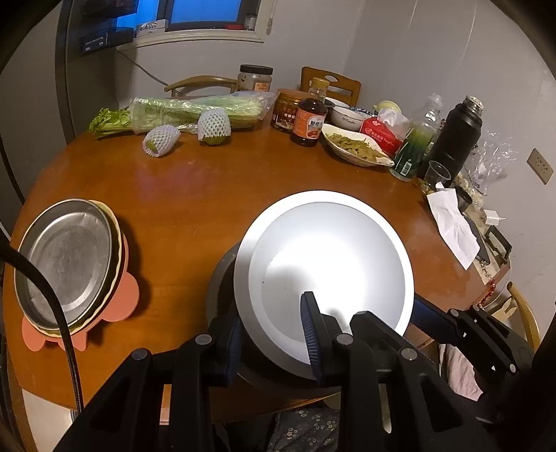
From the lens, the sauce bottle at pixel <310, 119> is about 39.4 cm away.
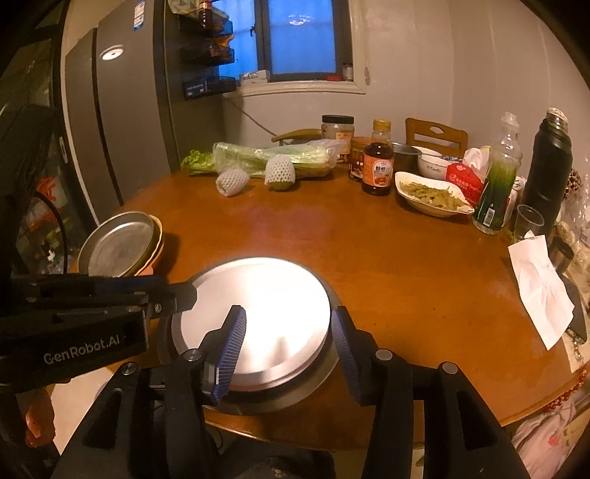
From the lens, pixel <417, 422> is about 11.8 cm away.
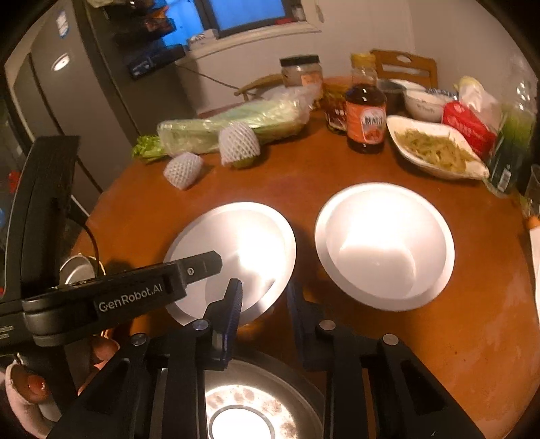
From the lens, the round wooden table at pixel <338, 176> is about 25.6 cm away.
